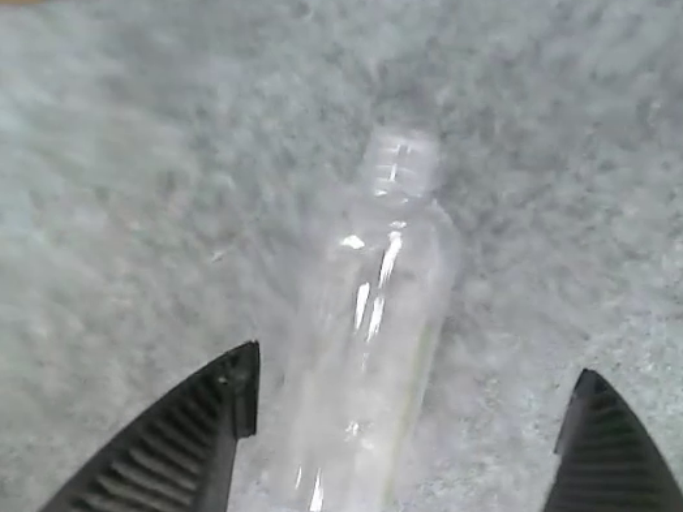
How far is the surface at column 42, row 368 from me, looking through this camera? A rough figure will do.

Its depth is about 19 centimeters.

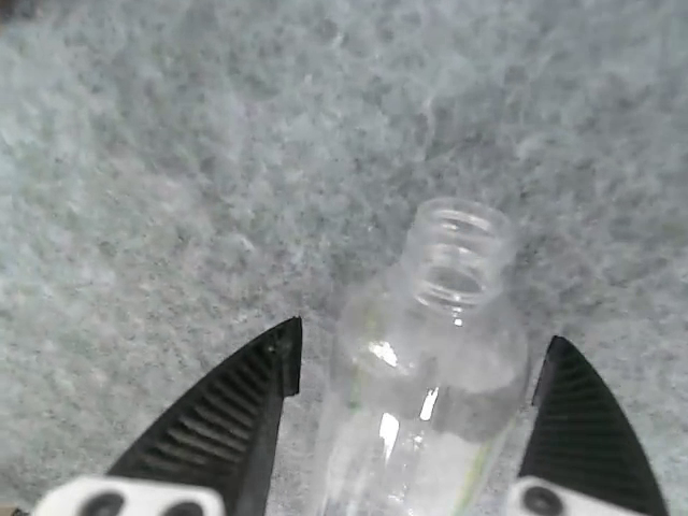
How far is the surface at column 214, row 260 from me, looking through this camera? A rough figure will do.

Its depth is about 12 centimeters.

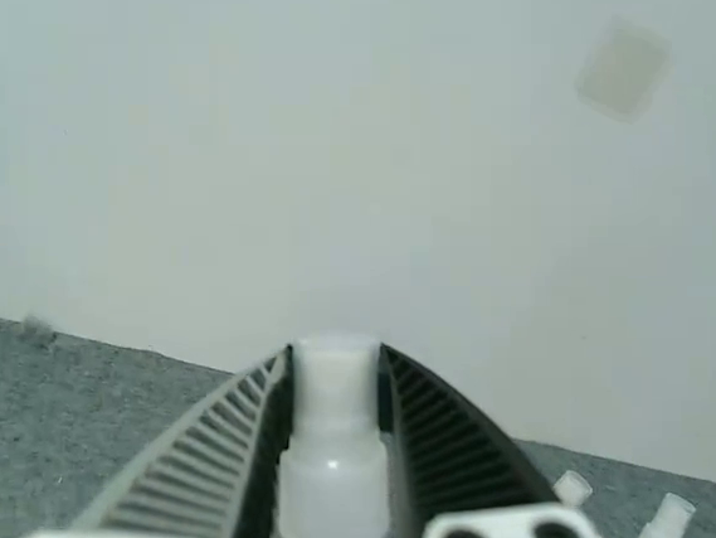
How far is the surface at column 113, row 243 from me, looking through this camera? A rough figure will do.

Its depth is about 48 centimeters.

